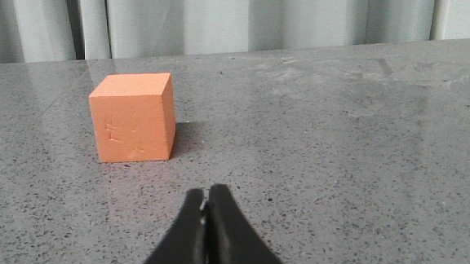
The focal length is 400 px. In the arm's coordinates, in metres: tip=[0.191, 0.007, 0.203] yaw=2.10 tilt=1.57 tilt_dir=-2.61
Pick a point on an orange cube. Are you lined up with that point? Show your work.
Orange cube: at (131, 118)
Spot straight below the gripper: below the picture
Error right in the picture ≈ -0.071 m
Error up in the picture ≈ 0.208 m
Picture right, in the arm's axes = (cos(yaw), sin(yaw)) = (cos(2.10), sin(2.10)) = (-0.505, 0.863)
Picture up, in the arm's axes = (-sin(yaw), cos(yaw)) = (-0.863, -0.505)
Move = error right · picture right + error up · picture up = -0.071 · (-0.505, 0.863) + 0.208 · (-0.863, -0.505) = (-0.144, -0.166) m
Goal = tip + move = (0.191, 0.007) + (-0.144, -0.166) = (0.047, -0.159) m
Distance to move = √((-0.144)² + (-0.166)²) = 0.220 m
Lined up (within 0.02 m)? 0.220 ≥ 0.02, so no
